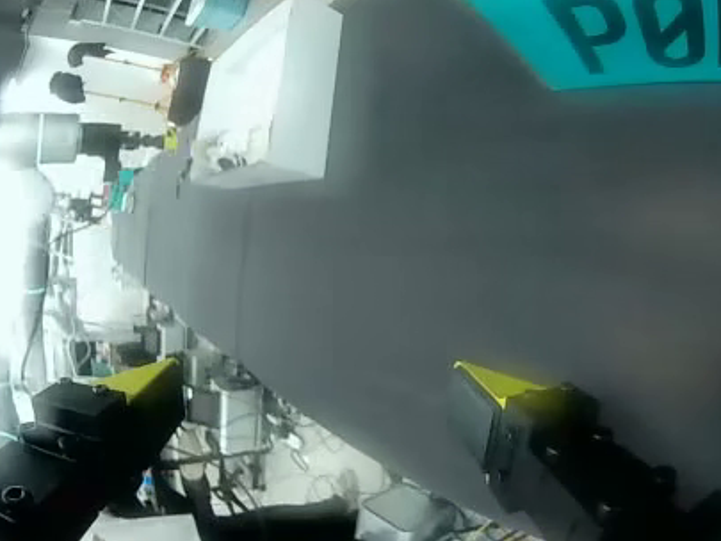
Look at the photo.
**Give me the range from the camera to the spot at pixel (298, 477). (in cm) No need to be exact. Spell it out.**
One hundred ninety centimetres.

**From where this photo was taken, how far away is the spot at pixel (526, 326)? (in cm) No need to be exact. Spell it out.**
Thirty-one centimetres.

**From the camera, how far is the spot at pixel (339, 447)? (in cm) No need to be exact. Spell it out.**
One hundred sixty-six centimetres.

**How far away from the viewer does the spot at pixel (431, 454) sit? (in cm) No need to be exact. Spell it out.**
Thirty-eight centimetres.

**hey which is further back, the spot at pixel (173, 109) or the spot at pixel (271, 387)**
The spot at pixel (173, 109).

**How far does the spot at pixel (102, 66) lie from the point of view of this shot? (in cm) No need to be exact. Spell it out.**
Three hundred thirty centimetres.

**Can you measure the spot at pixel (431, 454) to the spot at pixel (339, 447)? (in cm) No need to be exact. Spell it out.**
One hundred forty-four centimetres.

